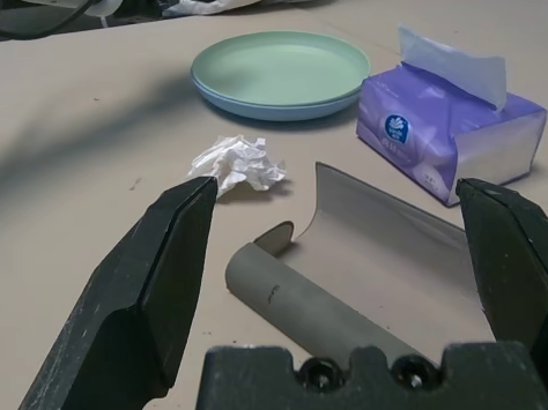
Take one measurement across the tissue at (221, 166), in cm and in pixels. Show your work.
Real span: about 5.7 cm
Opposite edges: (190, 171), (269, 159)
Span in pixels = sqrt((269 - 190)^2 + (171 - 159)^2) = 80 px
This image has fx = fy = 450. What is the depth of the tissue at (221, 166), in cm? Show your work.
Distance = focal length * real span / span in pixels = 450 * 5.7 / 80 = 32.1 cm
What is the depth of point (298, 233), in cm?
30.3
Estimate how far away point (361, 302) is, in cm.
25.2
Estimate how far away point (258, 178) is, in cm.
32.4
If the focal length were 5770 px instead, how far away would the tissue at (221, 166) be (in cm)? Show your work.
Distance = focal length * real span / span in pixels = 5770 * 5.7 / 80 = 411.1 cm
